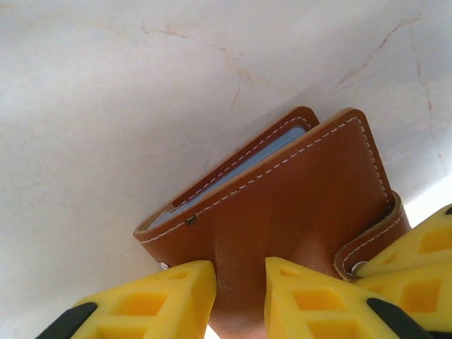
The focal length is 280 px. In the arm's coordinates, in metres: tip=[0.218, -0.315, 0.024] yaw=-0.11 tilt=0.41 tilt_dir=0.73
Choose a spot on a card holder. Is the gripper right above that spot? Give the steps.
Card holder: pixel (304, 183)
Where the gripper would land: (230, 272)
Error right in the picture ≈ 0.022 m
Error up in the picture ≈ 0.031 m
Picture right, in the arm's axes = (cos(yaw), sin(yaw)) = (cos(-0.11), sin(-0.11)) = (0.994, -0.110)
Picture up, in the arm's axes = (-sin(yaw), cos(yaw)) = (0.110, 0.994)
Move = error right × picture right + error up × picture up = 0.022 × (0.994, -0.110) + 0.031 × (0.110, 0.994) = (0.025, 0.028) m
Target = tip + move = (0.218, -0.315) + (0.025, 0.028) = (0.243, -0.287) m
Length of the move = √(0.025² + 0.028²) = 0.038 m
Lined up (within 0.02 m)? 0.038 ≥ 0.02, so no
